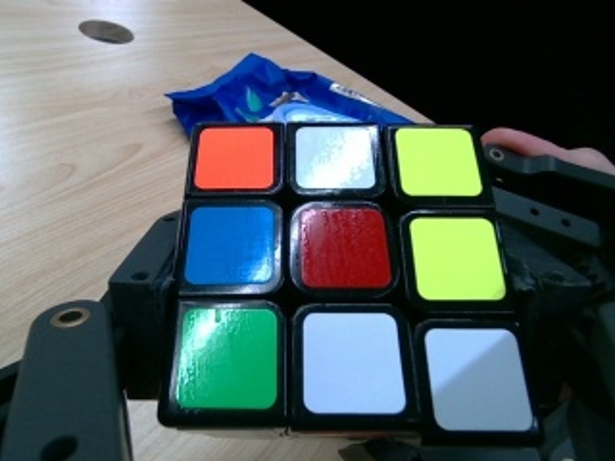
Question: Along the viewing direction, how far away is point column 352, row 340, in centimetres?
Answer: 7.1 cm

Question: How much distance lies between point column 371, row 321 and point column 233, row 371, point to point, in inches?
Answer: 1.0 in

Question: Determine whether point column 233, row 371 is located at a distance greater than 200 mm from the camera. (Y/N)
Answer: N

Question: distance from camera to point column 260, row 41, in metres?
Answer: 0.500 m

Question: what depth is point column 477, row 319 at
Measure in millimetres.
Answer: 74 mm

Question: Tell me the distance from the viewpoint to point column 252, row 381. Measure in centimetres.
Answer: 6.9 cm

